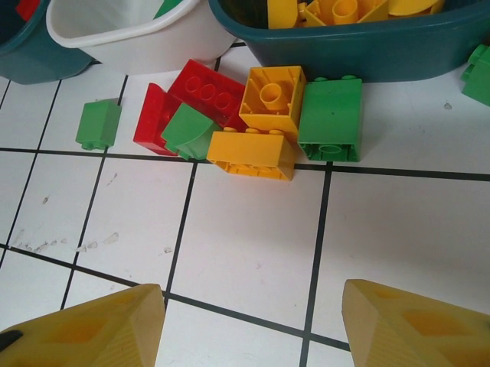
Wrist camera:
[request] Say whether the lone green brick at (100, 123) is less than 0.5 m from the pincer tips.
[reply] Yes
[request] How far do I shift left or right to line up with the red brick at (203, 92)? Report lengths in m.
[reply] Maybe 0.03 m left.
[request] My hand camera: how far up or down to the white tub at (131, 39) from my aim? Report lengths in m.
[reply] Just 0.07 m up.
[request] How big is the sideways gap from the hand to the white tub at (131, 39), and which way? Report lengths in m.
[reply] Around 0.08 m left.
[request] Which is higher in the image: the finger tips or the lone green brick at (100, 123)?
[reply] The lone green brick at (100, 123) is higher in the image.
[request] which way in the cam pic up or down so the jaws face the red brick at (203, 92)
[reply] In the picture, up.
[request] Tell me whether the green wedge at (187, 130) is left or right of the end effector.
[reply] Hmm, left.
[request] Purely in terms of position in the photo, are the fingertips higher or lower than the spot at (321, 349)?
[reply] In the photo, the fingertips appear higher than the spot at (321, 349).
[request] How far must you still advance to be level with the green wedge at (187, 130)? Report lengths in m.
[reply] 0.13 m.
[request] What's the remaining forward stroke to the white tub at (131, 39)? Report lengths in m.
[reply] 0.17 m along the approach axis.
